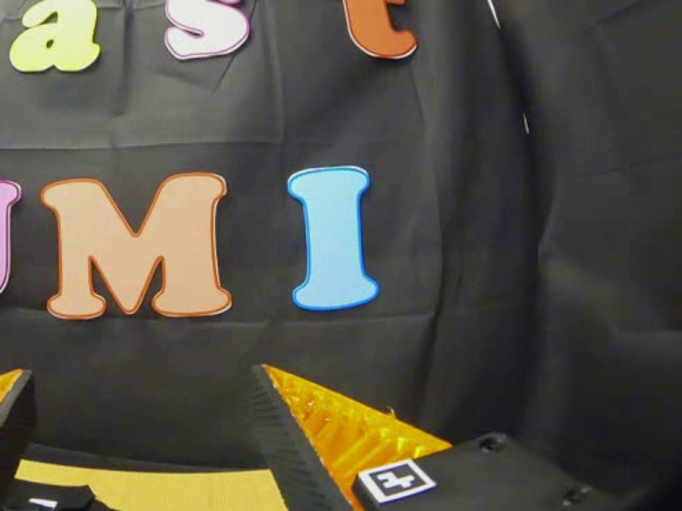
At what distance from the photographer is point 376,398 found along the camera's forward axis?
85.3 cm

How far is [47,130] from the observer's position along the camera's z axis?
0.764m

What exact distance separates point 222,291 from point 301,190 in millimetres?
260

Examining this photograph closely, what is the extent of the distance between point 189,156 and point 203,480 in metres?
0.689

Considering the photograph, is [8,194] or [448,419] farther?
[448,419]

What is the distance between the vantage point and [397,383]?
0.864m

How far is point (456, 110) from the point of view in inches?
37.65

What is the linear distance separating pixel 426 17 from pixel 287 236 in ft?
2.344

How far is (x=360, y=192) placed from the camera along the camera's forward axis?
2.912 feet

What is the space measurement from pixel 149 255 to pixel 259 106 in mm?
405

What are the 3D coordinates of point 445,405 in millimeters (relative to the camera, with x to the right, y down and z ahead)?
(246, 339, 881)

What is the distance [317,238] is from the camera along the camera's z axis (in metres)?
0.859

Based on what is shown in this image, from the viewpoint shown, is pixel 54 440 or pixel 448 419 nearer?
pixel 54 440

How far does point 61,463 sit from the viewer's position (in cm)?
70.7

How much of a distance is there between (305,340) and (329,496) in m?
0.763

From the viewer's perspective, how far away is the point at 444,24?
0.995 meters

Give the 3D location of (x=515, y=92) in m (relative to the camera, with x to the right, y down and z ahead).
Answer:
(0.472, -0.405, 1.006)

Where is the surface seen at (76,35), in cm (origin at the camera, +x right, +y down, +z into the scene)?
(-56.5, -58.9, 80.2)

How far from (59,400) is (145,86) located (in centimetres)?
76.7

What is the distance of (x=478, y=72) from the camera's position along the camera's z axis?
989mm
